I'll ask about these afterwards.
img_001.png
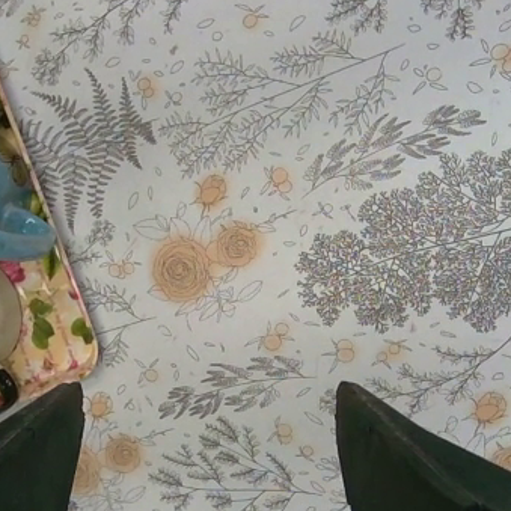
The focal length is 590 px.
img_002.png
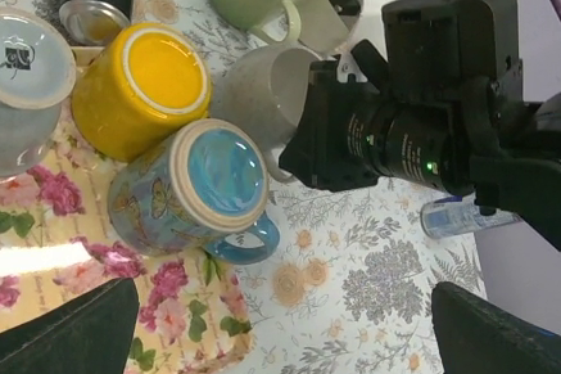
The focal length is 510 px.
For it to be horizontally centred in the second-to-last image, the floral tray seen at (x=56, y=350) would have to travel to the right.
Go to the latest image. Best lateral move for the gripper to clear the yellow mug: right.
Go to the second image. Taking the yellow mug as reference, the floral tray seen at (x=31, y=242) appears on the left side in the photo.
